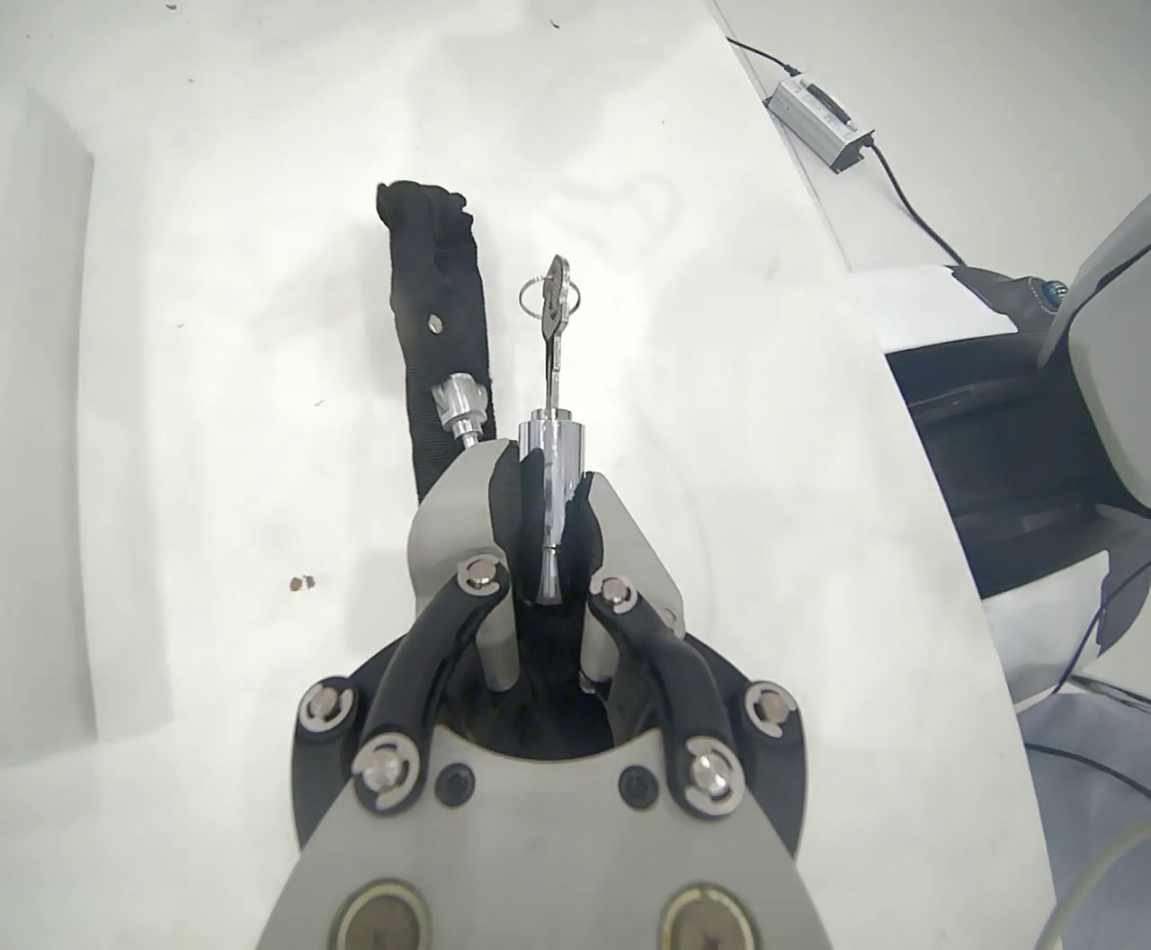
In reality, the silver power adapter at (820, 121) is 13.4 cm wide.
